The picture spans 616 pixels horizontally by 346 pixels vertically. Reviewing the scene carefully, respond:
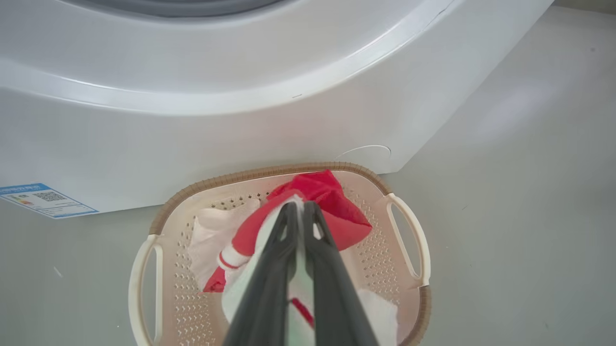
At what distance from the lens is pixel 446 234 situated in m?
0.464

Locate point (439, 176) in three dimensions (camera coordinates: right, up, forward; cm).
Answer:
(29.2, 2.3, 52.3)

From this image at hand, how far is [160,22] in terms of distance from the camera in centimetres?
15.8

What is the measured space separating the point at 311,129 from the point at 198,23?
15.2 centimetres

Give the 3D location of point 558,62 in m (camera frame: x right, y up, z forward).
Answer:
(0.947, 0.477, 0.829)

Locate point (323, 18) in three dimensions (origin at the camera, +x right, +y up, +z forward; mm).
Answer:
(11, 134, 182)

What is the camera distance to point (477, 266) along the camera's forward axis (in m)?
0.444

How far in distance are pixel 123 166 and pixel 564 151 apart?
39.32 inches

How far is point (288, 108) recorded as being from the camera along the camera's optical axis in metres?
0.239

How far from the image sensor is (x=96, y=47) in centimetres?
16.1

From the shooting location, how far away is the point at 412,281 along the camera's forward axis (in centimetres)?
27.4

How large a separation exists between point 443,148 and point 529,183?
228 millimetres

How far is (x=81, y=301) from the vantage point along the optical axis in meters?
0.325

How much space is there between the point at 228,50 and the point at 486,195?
58.6cm

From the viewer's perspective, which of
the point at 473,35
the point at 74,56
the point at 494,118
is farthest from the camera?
the point at 494,118

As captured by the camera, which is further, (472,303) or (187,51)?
(472,303)

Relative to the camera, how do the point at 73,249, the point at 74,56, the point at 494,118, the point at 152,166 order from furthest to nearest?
the point at 494,118, the point at 73,249, the point at 152,166, the point at 74,56

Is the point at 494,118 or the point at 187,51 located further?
the point at 494,118

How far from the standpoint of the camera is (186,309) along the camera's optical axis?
285 millimetres

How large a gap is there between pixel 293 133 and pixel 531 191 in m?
0.614

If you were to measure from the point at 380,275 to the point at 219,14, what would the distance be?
34.2 cm

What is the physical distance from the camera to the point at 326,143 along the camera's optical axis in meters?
0.316

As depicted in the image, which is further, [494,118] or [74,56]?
[494,118]
